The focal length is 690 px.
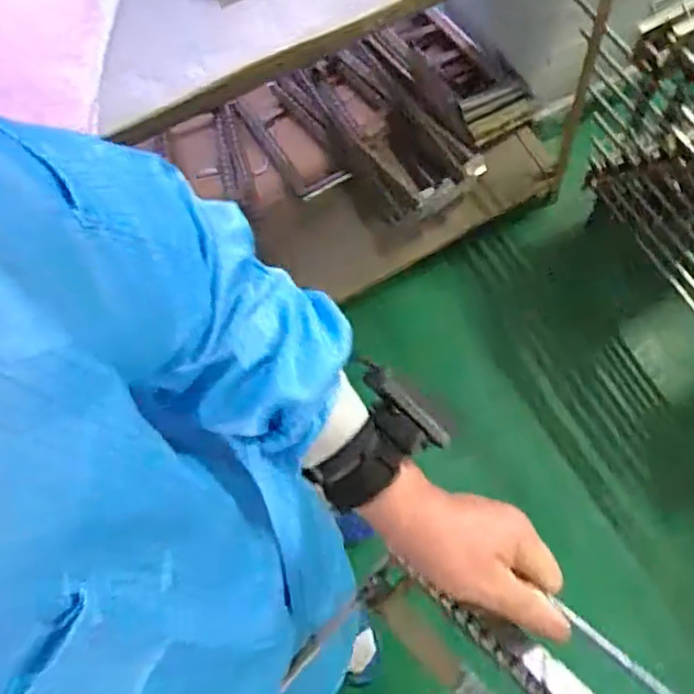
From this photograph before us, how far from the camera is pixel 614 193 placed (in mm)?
1336

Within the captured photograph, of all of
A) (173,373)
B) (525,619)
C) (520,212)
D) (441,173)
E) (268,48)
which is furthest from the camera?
(520,212)

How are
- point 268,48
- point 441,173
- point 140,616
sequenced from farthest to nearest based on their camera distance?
point 441,173
point 268,48
point 140,616

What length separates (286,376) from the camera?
1.416 ft

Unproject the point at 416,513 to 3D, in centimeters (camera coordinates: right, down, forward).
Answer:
(4.6, 10.3, 45.7)

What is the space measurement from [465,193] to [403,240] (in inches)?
6.87

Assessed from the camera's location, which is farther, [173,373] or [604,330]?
[604,330]

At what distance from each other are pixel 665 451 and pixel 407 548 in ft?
4.41

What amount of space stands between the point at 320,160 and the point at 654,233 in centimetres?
73.4

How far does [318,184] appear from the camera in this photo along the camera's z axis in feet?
5.02

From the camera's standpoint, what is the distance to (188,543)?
308 millimetres

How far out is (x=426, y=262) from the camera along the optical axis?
1.72m

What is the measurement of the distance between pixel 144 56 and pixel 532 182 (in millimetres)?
998

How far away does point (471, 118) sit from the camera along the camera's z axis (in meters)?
1.47

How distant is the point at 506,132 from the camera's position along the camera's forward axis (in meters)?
1.54

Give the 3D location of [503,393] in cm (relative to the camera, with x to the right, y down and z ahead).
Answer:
(38.0, 10.7, 167.4)

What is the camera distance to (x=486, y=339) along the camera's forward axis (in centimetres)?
169.4

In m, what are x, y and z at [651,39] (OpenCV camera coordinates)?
(0.503, -0.506, 1.048)

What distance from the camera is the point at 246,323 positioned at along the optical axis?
417mm

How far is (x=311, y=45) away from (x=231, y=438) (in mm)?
567

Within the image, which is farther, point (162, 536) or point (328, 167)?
point (328, 167)

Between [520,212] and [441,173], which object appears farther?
[520,212]

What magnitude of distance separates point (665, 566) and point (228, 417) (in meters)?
1.48
